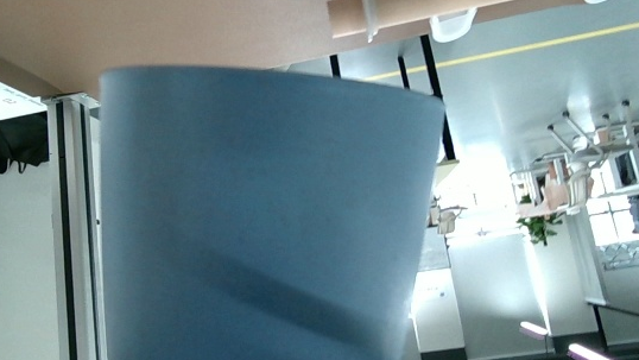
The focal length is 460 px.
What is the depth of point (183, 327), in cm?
8.6
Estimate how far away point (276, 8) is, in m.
0.461
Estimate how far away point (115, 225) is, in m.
0.091
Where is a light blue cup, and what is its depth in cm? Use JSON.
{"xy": [265, 250], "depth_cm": 8.2}
